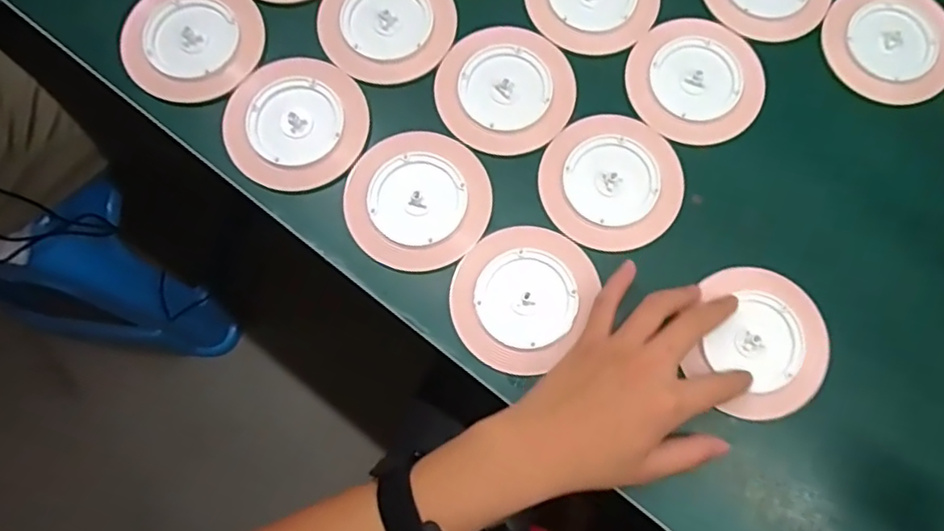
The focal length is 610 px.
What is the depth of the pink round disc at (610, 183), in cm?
43.1
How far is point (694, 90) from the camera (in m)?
0.446
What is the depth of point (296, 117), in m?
0.431
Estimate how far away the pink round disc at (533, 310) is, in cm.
41.2
